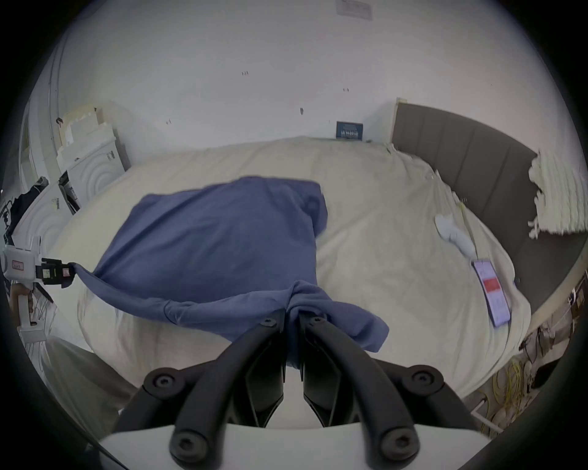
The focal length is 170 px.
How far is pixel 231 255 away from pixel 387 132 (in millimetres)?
1215

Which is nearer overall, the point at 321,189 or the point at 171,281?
the point at 171,281

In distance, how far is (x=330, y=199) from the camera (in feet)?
1.378

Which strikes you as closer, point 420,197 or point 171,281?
point 171,281

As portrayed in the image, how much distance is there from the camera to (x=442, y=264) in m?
0.267

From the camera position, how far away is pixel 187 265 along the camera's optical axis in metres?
0.286

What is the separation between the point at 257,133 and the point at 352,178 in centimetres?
82.3

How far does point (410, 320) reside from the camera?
20.7 centimetres

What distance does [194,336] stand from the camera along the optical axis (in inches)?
8.27

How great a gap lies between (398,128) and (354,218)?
841 millimetres

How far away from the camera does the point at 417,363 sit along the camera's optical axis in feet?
0.523

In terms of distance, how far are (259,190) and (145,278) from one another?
34.1 cm

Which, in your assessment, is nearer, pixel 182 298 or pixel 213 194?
pixel 182 298

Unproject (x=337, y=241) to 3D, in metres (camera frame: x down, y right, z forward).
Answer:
(0.012, 0.080, 0.321)

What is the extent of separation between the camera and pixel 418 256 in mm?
286

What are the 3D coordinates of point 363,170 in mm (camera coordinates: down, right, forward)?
(-223, 239, 542)

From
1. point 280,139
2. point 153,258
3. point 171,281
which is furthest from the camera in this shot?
point 280,139

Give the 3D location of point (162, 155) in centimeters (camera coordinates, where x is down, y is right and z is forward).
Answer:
(-64.2, -106.2, 103.7)

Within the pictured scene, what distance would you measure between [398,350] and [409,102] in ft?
4.375

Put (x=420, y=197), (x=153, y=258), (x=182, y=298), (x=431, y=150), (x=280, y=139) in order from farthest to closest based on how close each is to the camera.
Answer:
(x=280, y=139)
(x=431, y=150)
(x=420, y=197)
(x=153, y=258)
(x=182, y=298)

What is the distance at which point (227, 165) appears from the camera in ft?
2.082

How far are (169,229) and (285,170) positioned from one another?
396mm

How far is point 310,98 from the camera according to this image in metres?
0.838
